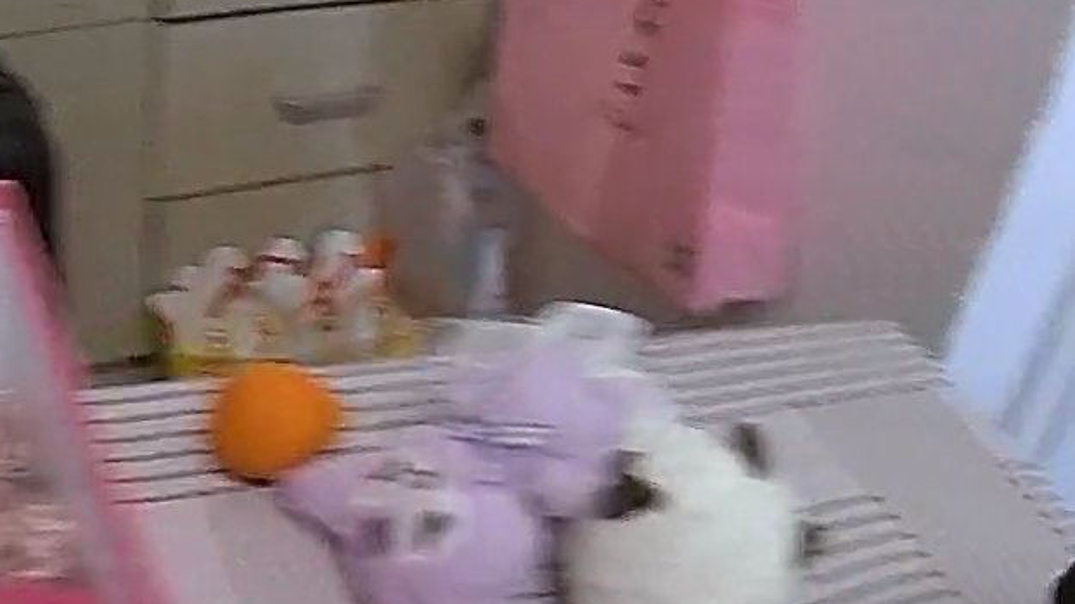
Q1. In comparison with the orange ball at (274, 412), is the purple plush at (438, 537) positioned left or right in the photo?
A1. right

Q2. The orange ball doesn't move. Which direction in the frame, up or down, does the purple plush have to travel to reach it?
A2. up

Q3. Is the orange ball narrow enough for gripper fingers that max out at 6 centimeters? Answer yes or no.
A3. yes

